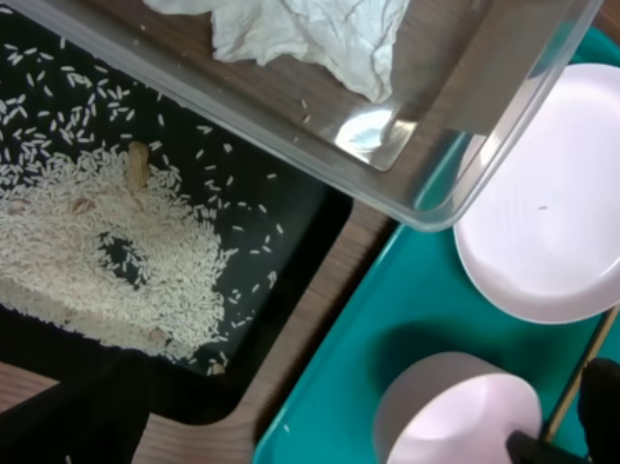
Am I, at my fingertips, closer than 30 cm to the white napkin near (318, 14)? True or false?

true

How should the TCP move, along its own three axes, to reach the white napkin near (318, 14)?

2.8 cm to the left, 6.4 cm up, 21.7 cm forward

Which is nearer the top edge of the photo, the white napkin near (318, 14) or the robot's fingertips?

the white napkin near (318, 14)

